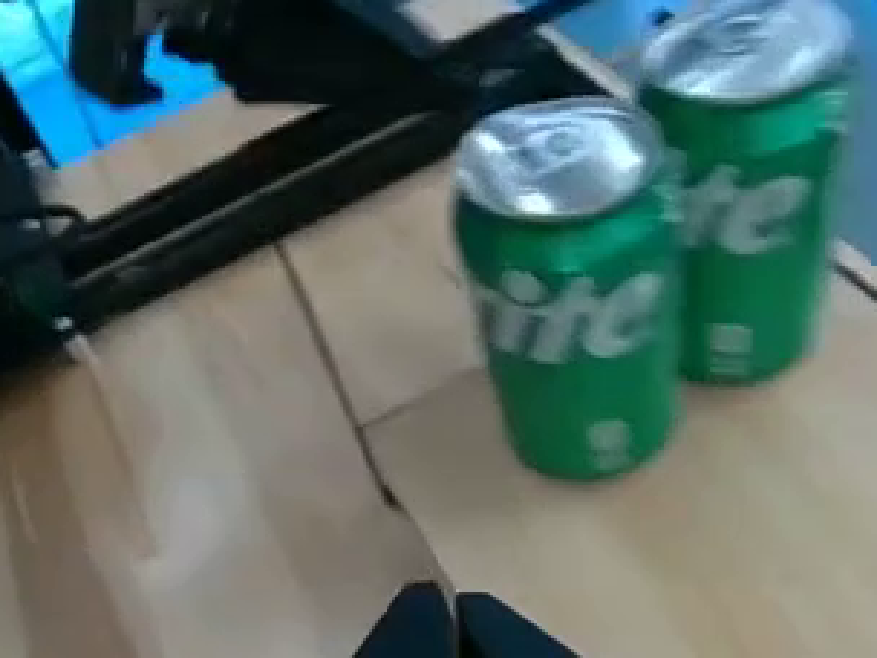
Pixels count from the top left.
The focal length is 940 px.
From this photo, how wide is one of the green cans?
Probably around 6.2 cm.

What distance separates the green cans from the camera?
The camera is 26.0 cm from the green cans.

How far does one of the green cans extend at its longest?
Looks like 12.6 cm.

